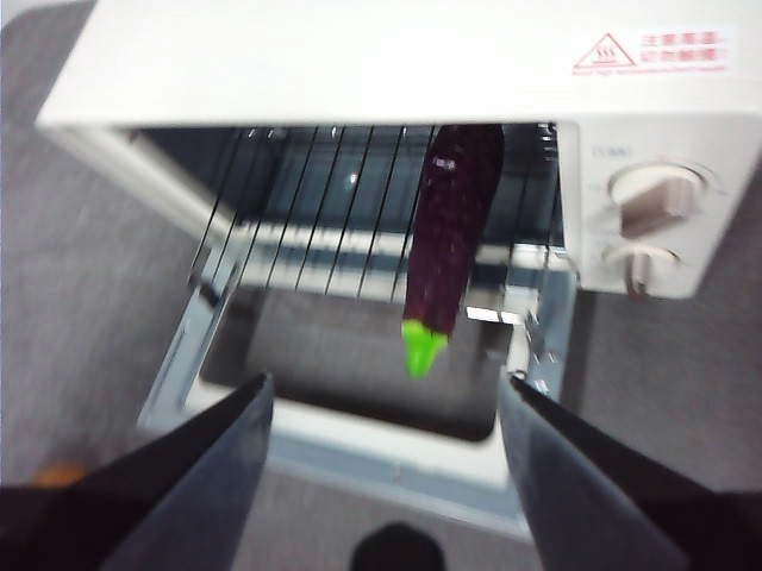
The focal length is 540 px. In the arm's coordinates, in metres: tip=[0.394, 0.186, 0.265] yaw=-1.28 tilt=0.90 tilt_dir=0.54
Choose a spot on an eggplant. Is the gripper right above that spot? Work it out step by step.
Eggplant: at (464, 157)
Going straight down, the gripper lands at: (491, 492)
Gap right in the picture ≈ 0.011 m (measured parallel to the ground, though from here the point appears left of the landing spot)
Gap up in the picture ≈ 0.168 m
Picture right, in the arm's axes = (cos(yaw), sin(yaw)) = (cos(-1.28), sin(-1.28)) = (0.287, -0.958)
Picture up, in the arm's axes = (-sin(yaw), cos(yaw)) = (0.958, 0.287)
Move = gap right × picture right + gap up × picture up = 0.011 × (0.287, -0.958) + 0.168 × (0.958, 0.287) = (0.164, 0.038) m
Goal = tip + move = (0.394, 0.186) + (0.164, 0.038) = (0.558, 0.224) m
Distance to move = √(0.164² + 0.038²) = 0.168 m
Lined up (within 0.02 m)? 0.168 ≥ 0.02, so no
